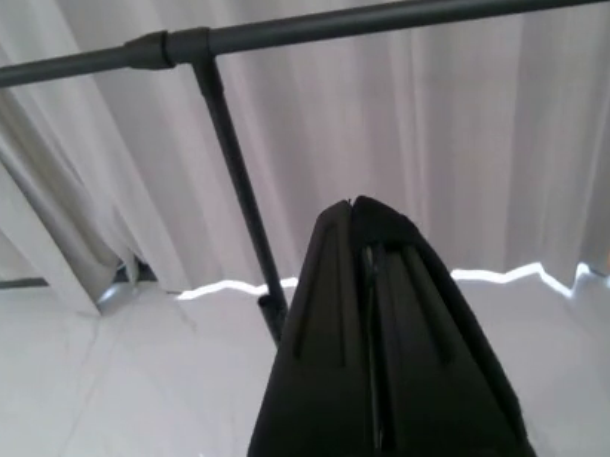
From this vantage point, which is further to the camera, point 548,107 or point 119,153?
point 119,153

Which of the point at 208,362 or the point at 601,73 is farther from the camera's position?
the point at 208,362

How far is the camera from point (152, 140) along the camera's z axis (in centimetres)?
137.3

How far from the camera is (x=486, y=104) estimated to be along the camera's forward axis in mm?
1207

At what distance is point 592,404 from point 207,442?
103.3 centimetres

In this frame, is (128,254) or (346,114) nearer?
(346,114)

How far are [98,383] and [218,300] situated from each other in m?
0.461

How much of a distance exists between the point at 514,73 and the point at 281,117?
0.589 m

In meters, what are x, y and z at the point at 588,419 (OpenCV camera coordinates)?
(0.720, 0.485, 1.199)

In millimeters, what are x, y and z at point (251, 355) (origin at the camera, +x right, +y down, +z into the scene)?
(-167, 401, 1523)

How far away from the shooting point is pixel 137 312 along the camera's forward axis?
1.737 meters

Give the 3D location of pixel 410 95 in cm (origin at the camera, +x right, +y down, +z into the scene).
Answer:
(26.6, -33.4, 120.7)

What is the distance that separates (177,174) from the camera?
57.68 inches

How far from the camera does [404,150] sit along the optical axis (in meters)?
1.318

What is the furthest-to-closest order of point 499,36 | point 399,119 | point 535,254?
point 535,254
point 399,119
point 499,36

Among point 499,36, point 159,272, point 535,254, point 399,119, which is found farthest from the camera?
point 159,272

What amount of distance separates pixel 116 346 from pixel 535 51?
152.4 centimetres

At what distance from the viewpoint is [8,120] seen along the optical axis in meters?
1.374

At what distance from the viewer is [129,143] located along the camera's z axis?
136.6cm

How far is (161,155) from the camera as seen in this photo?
141.1cm

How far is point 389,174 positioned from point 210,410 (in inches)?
33.95

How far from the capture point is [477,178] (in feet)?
4.450

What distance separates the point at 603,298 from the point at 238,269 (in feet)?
3.867
